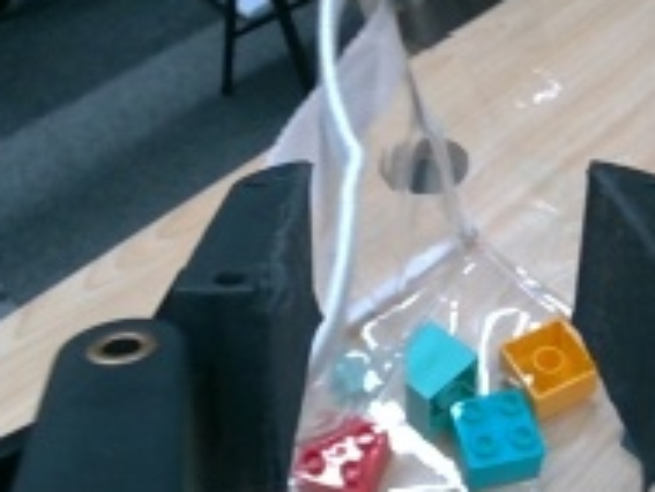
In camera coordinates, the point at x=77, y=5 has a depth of 2.035 meters.
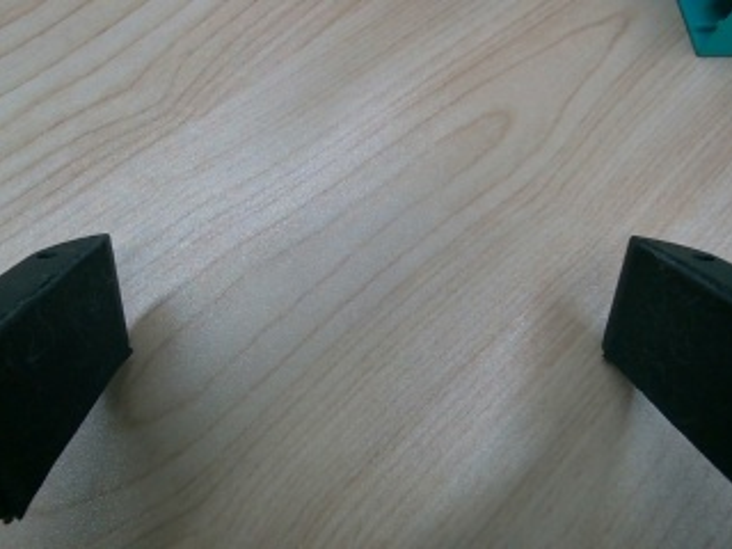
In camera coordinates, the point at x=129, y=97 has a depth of 0.113 meters.
